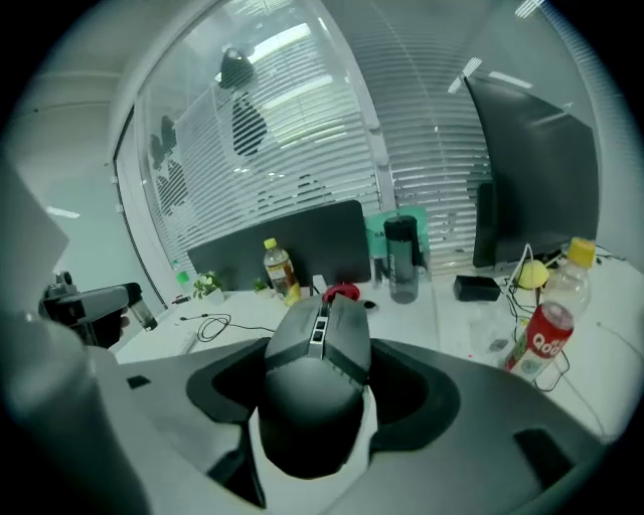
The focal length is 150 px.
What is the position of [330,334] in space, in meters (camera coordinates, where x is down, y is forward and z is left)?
(0.046, 0.091, -0.005)

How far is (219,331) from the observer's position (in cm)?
38.7

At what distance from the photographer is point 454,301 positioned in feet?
0.802

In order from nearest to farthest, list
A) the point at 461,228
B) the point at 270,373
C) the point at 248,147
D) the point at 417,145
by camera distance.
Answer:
1. the point at 270,373
2. the point at 417,145
3. the point at 461,228
4. the point at 248,147

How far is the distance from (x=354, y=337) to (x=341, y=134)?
17.91 inches

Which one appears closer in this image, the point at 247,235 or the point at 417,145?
the point at 417,145

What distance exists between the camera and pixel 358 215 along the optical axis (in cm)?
35.3

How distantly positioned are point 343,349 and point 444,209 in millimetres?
446

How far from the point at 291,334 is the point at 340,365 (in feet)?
0.119

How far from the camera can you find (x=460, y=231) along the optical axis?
333 mm

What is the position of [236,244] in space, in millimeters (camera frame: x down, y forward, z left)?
(-60, 484, 294)

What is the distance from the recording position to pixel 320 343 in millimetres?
85

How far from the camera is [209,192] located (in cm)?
50.8

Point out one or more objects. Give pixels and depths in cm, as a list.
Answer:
- dark grey computer mouse [316,382]: 7.1 cm

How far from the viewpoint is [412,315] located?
28.9cm

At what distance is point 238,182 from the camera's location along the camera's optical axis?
462 millimetres

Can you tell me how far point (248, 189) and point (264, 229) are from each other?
0.575 ft

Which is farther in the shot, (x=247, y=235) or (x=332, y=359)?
(x=247, y=235)
